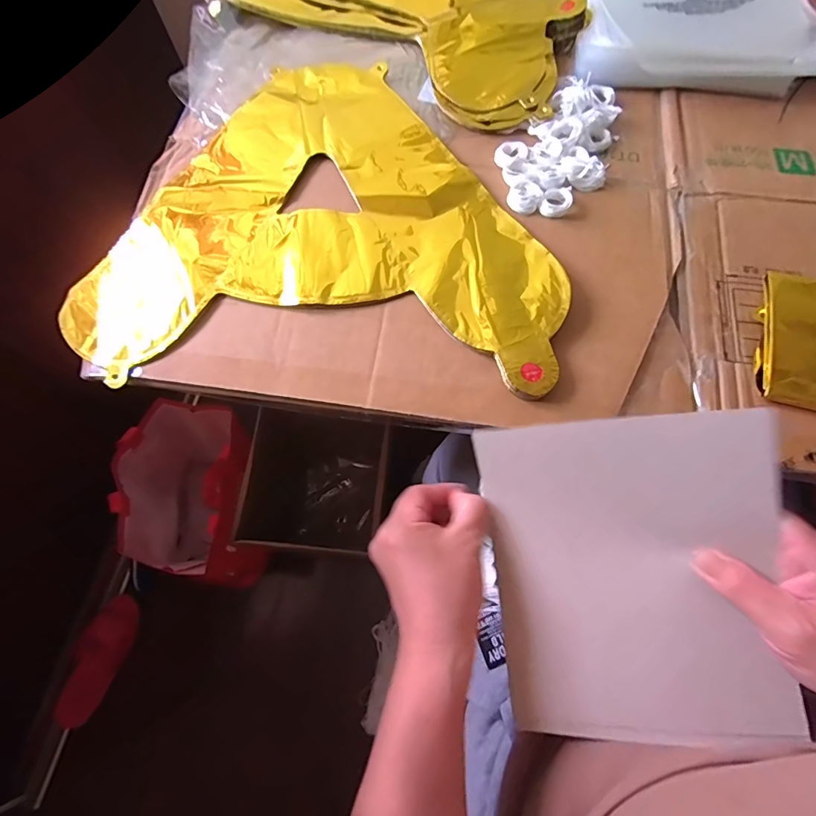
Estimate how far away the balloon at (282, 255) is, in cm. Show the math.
Edge pixels: (71, 287), (571, 300)
Actual span ≈ 44.0 cm
Span in the image = √((571 - 71)² + (300 - 287)²) = 500 px
Focal length ≈ 450 px
Depth = focal length × actual span / span in the image = 450 × 44.0 / 500 = 39.6 cm
